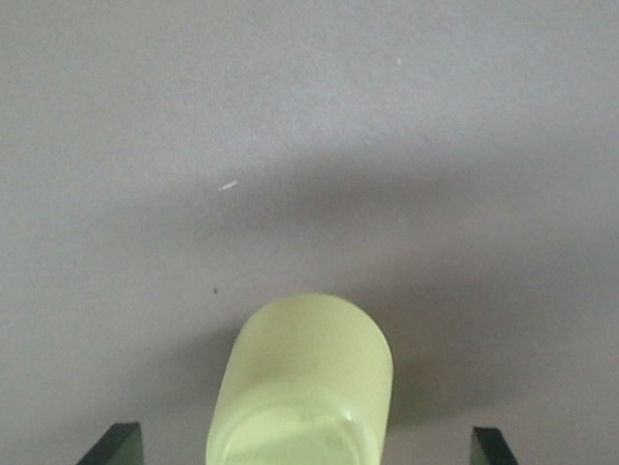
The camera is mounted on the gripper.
- viewer distance to the point at column 313, row 324: 22.0 centimeters
- measured depth of the yellow cup seen at column 300, row 418: 17.1 centimeters
- camera depth of the point at column 255, row 218: 25.4 centimeters
- range to the point at column 41, row 336: 26.9 centimeters
